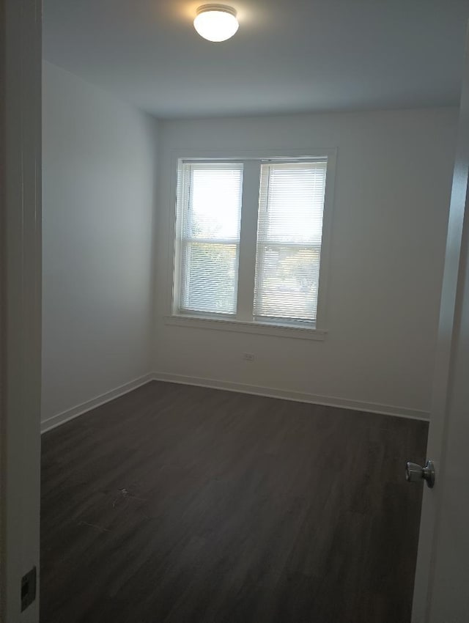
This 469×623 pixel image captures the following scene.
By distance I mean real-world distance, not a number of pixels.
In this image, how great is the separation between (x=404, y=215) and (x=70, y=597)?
155 inches

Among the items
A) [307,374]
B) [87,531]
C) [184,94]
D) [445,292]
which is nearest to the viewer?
[445,292]

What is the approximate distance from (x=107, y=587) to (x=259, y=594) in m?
0.68

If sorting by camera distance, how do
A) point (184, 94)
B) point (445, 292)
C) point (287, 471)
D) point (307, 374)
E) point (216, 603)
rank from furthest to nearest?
point (307, 374)
point (184, 94)
point (287, 471)
point (216, 603)
point (445, 292)

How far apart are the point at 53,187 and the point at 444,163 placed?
11.1 ft

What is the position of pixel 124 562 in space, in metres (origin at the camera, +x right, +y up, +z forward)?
(-0.53, -1.22, 2.28)

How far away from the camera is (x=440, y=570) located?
1026 mm

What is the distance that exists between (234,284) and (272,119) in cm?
173

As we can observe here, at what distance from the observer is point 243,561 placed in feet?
7.69

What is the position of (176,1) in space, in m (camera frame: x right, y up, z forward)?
(-0.32, 1.67, 2.54)

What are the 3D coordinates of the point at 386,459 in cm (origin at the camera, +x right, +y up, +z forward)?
(117, -114, 362)

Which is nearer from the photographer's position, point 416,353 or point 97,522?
point 97,522

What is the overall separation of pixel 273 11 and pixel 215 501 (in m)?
2.87

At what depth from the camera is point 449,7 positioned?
2.46 m

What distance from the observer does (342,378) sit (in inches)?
188

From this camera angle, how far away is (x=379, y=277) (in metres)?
4.54

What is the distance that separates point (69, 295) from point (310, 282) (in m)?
2.36

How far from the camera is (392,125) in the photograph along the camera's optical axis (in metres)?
4.37

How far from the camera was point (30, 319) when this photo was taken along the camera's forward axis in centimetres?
81

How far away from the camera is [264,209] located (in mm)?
4945

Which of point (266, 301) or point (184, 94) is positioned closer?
point (184, 94)

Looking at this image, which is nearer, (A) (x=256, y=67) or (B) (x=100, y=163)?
(A) (x=256, y=67)

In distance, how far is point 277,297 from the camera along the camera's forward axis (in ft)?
16.5
